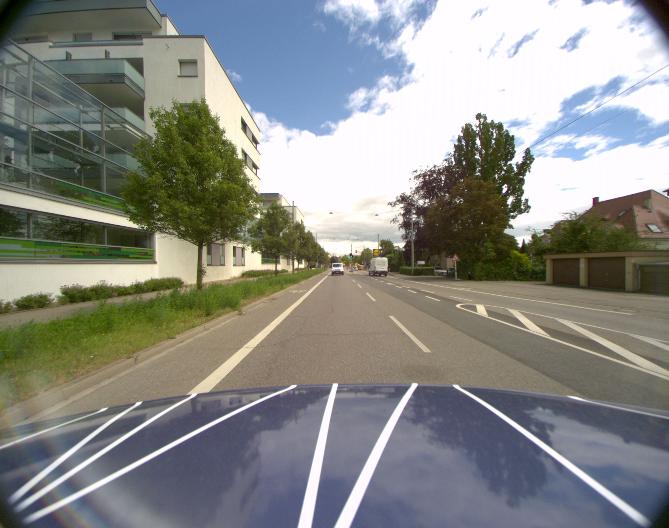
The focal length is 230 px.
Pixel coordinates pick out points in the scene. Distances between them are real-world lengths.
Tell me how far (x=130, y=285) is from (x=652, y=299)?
99.3 feet

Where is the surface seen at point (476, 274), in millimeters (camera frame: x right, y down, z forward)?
(14054, 747, 23552)

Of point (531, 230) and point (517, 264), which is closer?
point (517, 264)

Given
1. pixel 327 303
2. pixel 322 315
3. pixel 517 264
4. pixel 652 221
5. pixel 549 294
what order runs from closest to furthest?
pixel 322 315, pixel 327 303, pixel 549 294, pixel 517 264, pixel 652 221

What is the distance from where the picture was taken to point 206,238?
28.0ft

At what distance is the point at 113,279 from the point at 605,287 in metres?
31.0

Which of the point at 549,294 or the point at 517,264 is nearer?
the point at 549,294

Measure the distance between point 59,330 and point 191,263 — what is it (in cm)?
1513

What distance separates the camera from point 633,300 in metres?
13.0

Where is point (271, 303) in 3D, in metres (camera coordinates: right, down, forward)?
(-2.96, 1.72, 10.86)

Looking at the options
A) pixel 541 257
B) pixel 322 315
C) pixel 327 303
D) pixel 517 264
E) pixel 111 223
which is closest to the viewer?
pixel 322 315

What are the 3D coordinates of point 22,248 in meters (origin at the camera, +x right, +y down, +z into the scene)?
(-12.26, -0.73, 9.20)

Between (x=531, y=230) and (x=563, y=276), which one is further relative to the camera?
(x=531, y=230)

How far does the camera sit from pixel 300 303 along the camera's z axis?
35.3ft

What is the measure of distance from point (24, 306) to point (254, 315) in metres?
7.82

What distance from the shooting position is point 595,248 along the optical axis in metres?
22.9

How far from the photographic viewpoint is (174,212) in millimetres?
6934

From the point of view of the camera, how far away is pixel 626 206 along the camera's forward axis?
34399mm

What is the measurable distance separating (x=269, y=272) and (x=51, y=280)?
84.8 ft

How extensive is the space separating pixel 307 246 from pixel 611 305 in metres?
26.3

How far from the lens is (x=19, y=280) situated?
9.04 m

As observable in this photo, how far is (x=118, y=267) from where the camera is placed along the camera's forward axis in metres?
13.1

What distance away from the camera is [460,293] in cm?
1655
